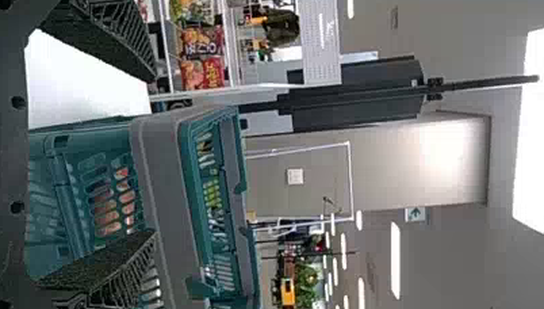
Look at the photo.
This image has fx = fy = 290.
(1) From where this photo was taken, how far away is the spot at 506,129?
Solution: 2.11 m.
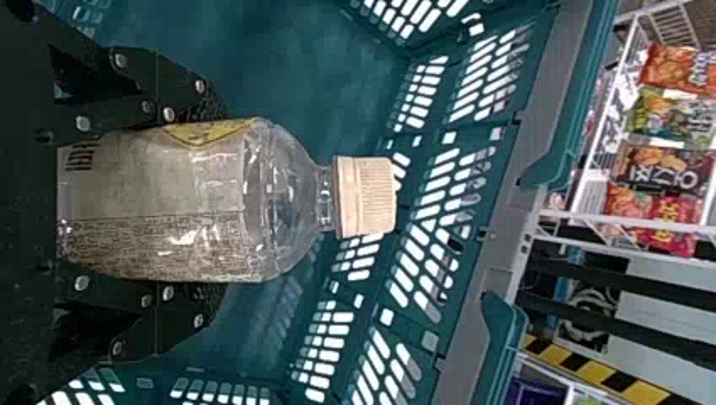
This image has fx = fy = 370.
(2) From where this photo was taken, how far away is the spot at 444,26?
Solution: 0.38 m.
